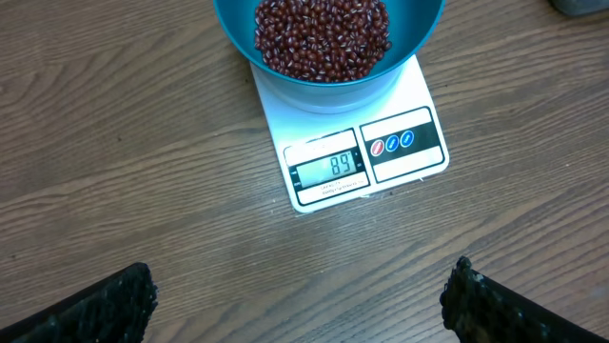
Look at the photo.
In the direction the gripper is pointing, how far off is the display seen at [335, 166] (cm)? 18.6 cm more.
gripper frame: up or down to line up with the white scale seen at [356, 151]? Shift down.
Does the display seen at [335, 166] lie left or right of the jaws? Right.
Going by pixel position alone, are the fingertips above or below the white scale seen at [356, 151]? The fingertips appear below the white scale seen at [356, 151] in the camera image.
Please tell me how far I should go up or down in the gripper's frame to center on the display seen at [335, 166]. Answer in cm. Move 4.7 cm down.
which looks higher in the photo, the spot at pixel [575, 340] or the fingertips In the photo, the fingertips appear higher than the spot at pixel [575, 340].
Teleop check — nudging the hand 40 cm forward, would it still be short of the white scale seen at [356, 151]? no
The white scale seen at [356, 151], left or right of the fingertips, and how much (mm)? Probably 47 mm right.
